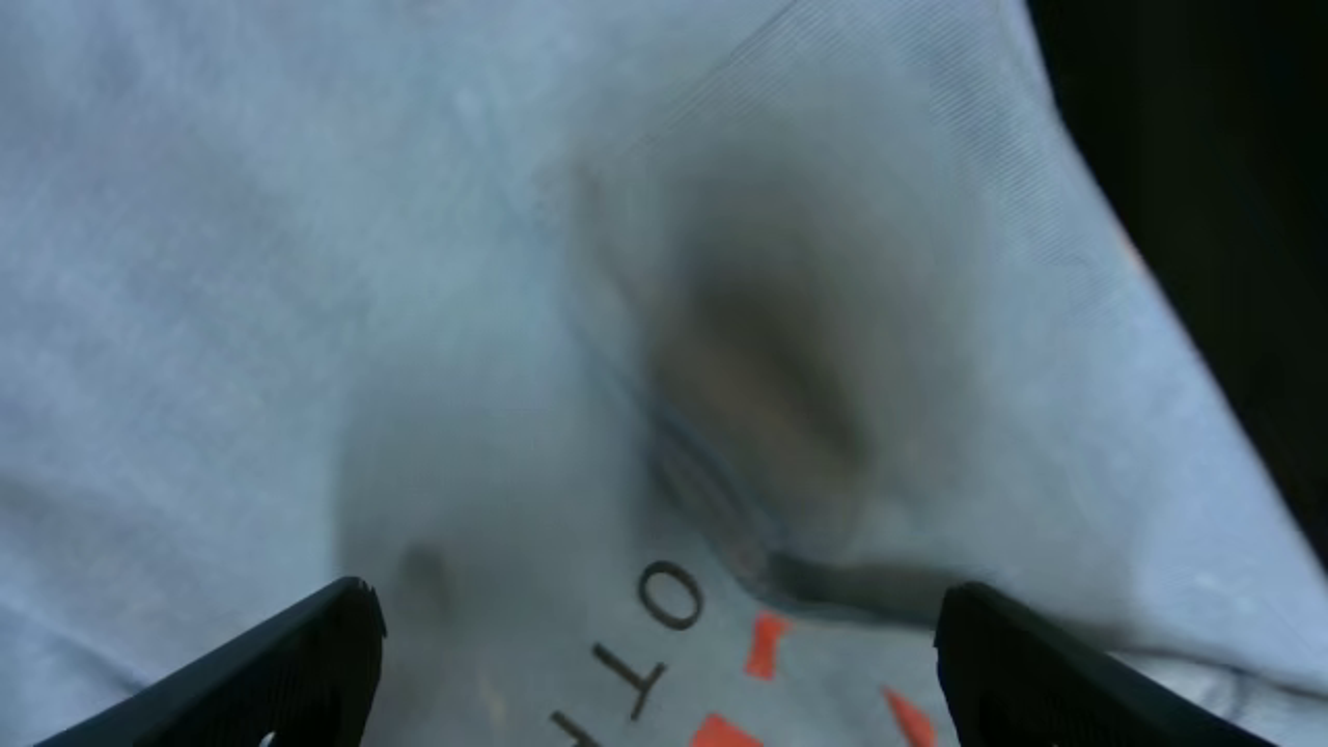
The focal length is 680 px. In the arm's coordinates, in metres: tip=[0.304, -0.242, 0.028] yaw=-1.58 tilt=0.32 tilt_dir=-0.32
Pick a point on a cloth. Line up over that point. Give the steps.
Cloth: at (411, 231)
Where the gripper would land: (646, 567)
Gap right in the picture ≈ -0.037 m
Gap up in the picture ≈ 0.055 m
Picture right, in the arm's axes = (cos(yaw), sin(yaw)) = (cos(-1.58), sin(-1.58)) = (-0.009, -1.000)
Picture up, in the arm's axes = (-sin(yaw), cos(yaw)) = (1.000, -0.009)
Move = gap right × picture right + gap up × picture up = -0.037 × (-0.009, -1.000) + 0.055 × (1.000, -0.009) = (0.055, 0.037) m
New position = tip + move = (0.304, -0.242) + (0.055, 0.037) = (0.359, -0.205) m
Length of the move = √(0.055² + 0.037²) = 0.066 m
Lined up already (within 0.02 m)? 0.066 ≥ 0.02, so no
